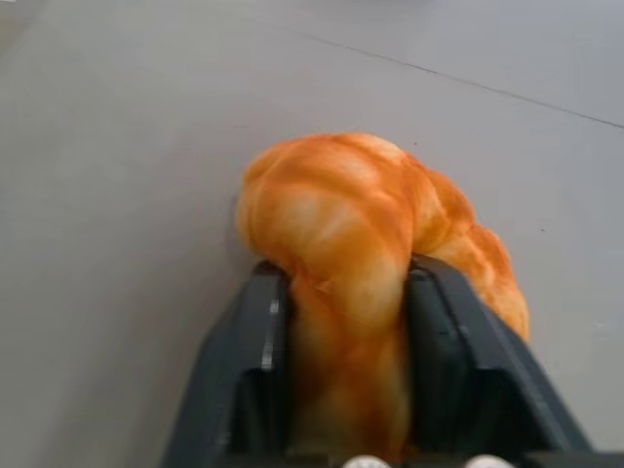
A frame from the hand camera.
Find the distance between the spot at column 342, row 205 and the camera. A rough figure will do. Say it as you would aloud.
Answer: Seventy-five millimetres
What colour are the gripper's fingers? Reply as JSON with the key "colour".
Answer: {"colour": "black"}
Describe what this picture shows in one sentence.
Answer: A dark two-fingered gripper squeezes a soft, mottled orange object above a plain grey surface with a thin dark line running across it.
So how far away from us is point column 438, row 291 in this picture? A rough figure will do. Say it as you would aloud.
Answer: Sixty-nine millimetres
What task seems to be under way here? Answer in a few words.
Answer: Gripping a soft object
